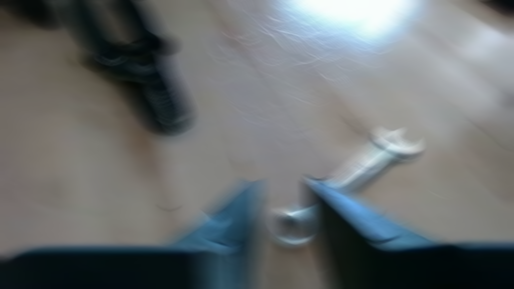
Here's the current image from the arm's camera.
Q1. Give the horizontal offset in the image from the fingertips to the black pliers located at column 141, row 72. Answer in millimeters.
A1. That's 84 mm to the left.

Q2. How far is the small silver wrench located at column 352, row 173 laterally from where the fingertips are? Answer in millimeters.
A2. 41 mm to the right.

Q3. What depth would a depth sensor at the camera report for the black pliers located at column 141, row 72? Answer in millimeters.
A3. It's about 158 mm away.

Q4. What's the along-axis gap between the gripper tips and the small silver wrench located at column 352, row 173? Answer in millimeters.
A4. About 38 mm.

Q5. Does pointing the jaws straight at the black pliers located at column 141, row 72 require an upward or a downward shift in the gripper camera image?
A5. Go up.

